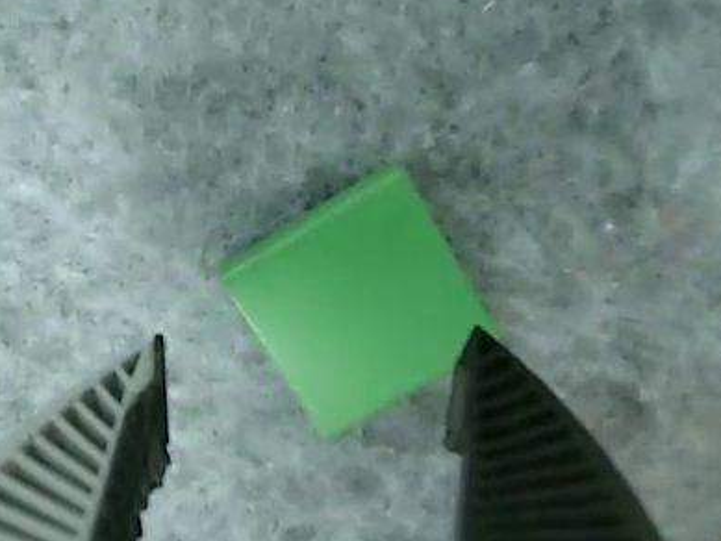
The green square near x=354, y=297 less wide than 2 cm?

no

